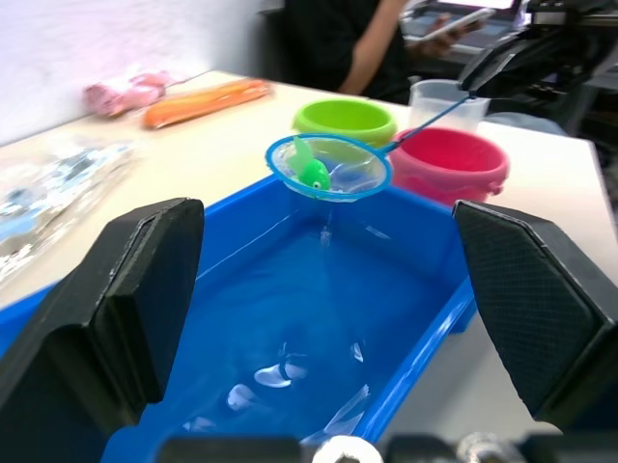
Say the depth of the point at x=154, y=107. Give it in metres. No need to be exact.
0.61 metres

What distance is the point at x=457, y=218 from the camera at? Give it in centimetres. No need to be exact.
10 centimetres

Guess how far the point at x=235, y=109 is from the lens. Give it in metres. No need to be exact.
0.70 metres

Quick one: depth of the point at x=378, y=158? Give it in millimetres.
235 millimetres

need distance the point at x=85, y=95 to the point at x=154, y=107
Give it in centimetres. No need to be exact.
13 centimetres

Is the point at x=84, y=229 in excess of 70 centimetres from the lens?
nope

